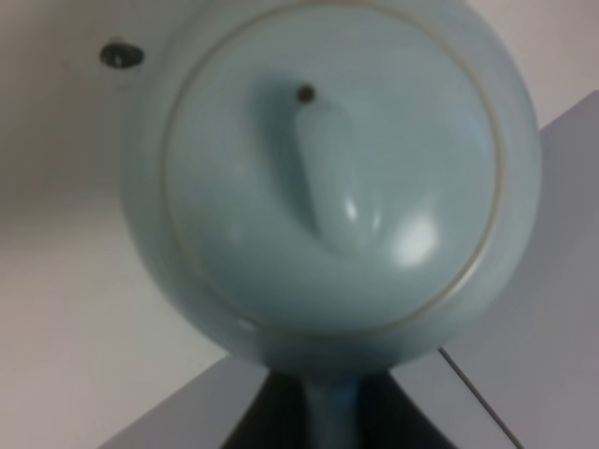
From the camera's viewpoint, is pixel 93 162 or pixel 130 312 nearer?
pixel 93 162

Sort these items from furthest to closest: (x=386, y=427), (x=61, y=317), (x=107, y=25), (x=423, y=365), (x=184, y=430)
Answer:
1. (x=423, y=365)
2. (x=184, y=430)
3. (x=61, y=317)
4. (x=107, y=25)
5. (x=386, y=427)

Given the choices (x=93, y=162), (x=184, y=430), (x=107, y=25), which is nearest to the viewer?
(x=107, y=25)

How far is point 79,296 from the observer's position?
0.22 meters

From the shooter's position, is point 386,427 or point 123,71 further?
point 123,71

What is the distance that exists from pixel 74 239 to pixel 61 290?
0.03 meters

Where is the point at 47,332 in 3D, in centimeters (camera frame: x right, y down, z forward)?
(-9.9, 4.2, 22.4)

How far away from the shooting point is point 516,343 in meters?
0.37

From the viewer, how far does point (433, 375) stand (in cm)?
36.6

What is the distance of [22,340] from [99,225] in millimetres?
61

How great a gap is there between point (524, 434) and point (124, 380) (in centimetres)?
23.8

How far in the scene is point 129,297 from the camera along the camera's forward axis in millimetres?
237

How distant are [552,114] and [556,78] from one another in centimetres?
2.9

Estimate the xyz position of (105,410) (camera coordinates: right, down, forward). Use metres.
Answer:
(-0.099, 0.093, 0.290)

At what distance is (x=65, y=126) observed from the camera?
16.4cm

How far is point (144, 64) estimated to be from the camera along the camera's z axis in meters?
0.16

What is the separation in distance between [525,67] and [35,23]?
22.2 cm

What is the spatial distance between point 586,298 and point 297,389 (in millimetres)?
339

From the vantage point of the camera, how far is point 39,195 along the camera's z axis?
177mm

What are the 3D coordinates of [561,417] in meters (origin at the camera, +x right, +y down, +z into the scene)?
(0.159, 0.118, 0.353)

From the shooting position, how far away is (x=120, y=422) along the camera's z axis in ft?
1.00

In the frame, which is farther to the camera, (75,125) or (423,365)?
(423,365)

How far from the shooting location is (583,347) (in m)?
0.37
